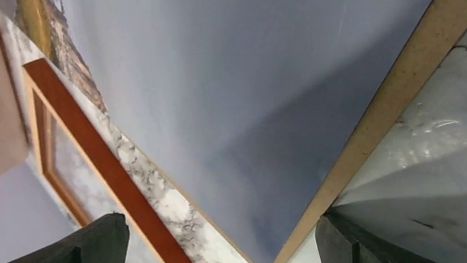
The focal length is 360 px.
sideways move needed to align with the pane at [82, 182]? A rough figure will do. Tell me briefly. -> It's 19 centimetres left.
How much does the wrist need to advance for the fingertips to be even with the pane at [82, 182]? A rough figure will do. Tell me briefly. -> Approximately 21 centimetres.
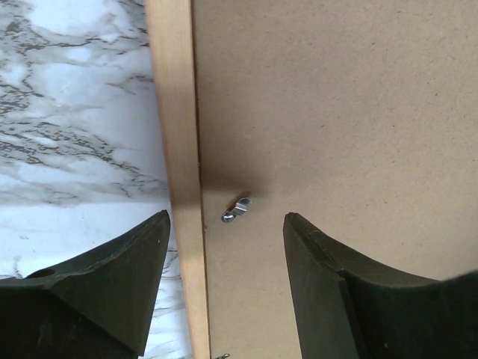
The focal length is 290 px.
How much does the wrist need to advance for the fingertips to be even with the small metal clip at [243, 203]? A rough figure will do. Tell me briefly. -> Approximately 2 centimetres.
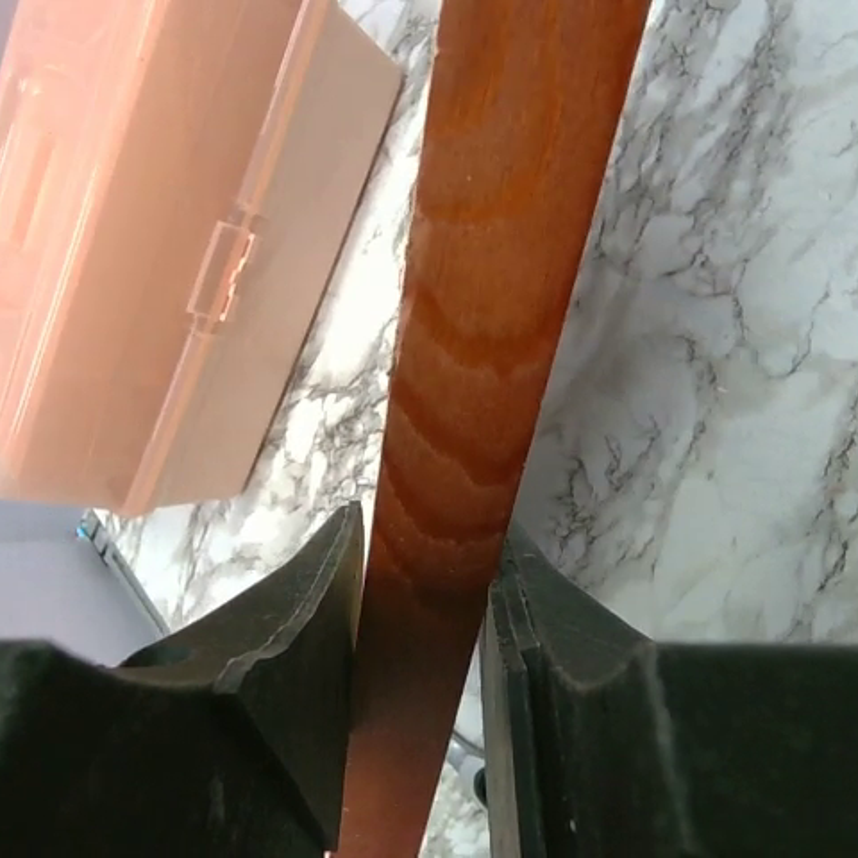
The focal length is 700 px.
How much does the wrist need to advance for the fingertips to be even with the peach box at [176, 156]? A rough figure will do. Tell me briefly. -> Approximately 35 centimetres.
